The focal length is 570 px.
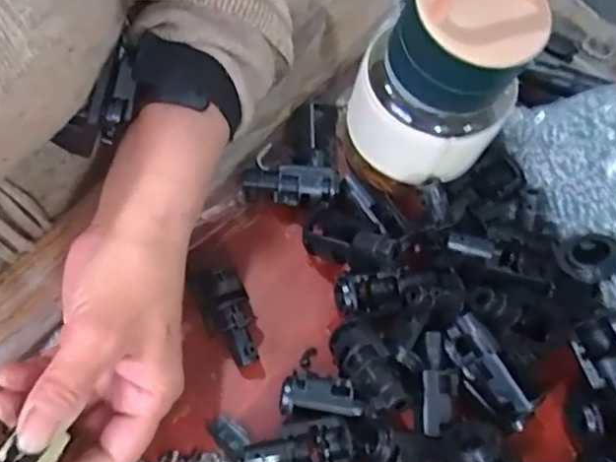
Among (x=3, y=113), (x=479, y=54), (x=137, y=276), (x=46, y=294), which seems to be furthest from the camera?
(x=46, y=294)

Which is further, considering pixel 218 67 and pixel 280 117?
pixel 280 117

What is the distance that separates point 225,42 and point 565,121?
17.8cm

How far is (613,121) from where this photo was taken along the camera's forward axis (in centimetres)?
29.6

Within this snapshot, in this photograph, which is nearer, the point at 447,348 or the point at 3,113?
the point at 3,113

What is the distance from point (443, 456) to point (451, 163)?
0.15 m

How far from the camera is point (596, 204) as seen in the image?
294 mm

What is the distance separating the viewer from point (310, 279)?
32.5 centimetres

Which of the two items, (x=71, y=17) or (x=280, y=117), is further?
(x=280, y=117)

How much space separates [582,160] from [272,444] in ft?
0.68

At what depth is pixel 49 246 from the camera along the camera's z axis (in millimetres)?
289

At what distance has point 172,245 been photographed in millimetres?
237

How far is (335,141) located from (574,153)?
0.415ft

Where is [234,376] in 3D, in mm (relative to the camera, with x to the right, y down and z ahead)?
(-40, 78, 293)

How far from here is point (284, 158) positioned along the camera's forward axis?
0.37 m

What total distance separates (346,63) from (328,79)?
1.5 centimetres

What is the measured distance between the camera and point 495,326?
0.928ft

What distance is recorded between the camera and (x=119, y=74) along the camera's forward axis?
278mm

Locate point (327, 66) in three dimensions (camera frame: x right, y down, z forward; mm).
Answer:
(10, -100, 372)

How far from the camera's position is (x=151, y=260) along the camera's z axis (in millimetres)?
227

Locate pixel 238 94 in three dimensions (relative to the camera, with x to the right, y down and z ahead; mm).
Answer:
(-35, -64, 279)

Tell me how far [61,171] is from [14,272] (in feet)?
0.19

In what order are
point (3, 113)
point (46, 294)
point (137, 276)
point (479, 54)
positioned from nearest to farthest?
point (3, 113), point (137, 276), point (479, 54), point (46, 294)
